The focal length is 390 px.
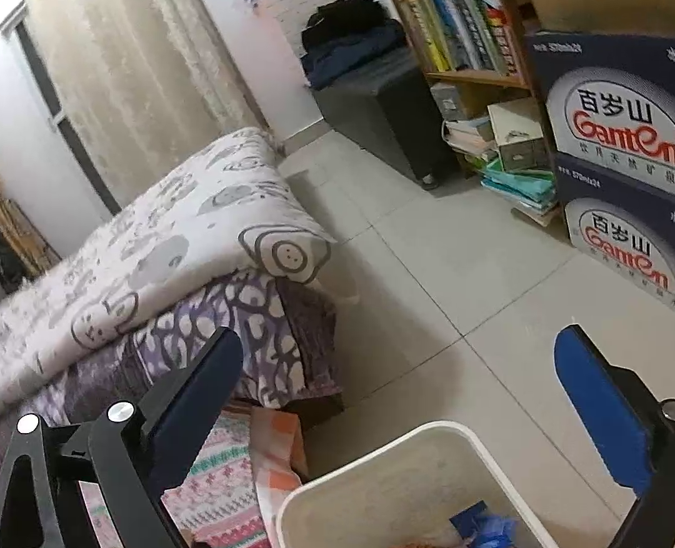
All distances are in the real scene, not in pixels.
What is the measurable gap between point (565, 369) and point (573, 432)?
0.523m

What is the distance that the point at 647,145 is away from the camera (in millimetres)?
380

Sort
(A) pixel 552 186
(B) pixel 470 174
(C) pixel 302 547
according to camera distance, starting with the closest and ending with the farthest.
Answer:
1. (C) pixel 302 547
2. (A) pixel 552 186
3. (B) pixel 470 174

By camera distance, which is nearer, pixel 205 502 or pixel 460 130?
pixel 205 502

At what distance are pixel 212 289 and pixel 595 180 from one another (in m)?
0.655

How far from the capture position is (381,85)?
3.262 feet

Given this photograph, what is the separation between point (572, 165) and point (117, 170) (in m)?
2.612

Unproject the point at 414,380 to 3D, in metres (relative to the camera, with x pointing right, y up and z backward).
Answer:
(0.143, -0.209, -0.718)

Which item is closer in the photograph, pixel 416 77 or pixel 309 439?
pixel 309 439

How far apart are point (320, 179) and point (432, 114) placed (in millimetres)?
836

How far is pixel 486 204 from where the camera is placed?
100.6cm

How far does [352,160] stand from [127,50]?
1.697 metres

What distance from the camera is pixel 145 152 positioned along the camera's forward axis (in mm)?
2244

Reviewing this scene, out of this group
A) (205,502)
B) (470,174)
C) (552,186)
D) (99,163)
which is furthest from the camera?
(99,163)

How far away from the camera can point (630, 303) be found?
1.816ft

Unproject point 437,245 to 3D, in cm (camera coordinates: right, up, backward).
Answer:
(26.1, 7.4, -98.3)

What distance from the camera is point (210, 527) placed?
362mm

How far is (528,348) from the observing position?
62.9 cm

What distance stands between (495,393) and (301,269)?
0.389 meters

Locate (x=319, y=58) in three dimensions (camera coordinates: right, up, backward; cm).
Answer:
(-11.3, 96.6, -155.8)

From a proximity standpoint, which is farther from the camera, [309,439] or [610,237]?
[309,439]

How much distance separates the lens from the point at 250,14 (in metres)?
1.963

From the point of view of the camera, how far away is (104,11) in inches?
67.40
